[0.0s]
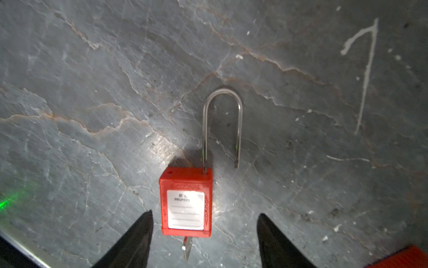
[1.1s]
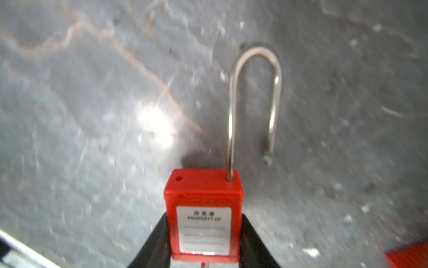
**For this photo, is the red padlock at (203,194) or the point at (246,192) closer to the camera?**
the red padlock at (203,194)

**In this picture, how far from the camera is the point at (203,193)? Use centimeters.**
7.4 centimetres

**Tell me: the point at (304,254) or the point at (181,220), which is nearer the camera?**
the point at (181,220)

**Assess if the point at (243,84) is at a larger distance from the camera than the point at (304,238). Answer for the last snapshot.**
nope

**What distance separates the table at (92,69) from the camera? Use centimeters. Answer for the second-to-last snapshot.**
11.2 centimetres

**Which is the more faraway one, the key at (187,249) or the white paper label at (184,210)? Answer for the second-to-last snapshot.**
the key

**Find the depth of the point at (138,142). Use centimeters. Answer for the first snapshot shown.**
12.3 centimetres

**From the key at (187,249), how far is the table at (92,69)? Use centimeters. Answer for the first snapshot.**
16.4 centimetres

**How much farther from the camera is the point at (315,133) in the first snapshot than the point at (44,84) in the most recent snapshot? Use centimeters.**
3.0 centimetres

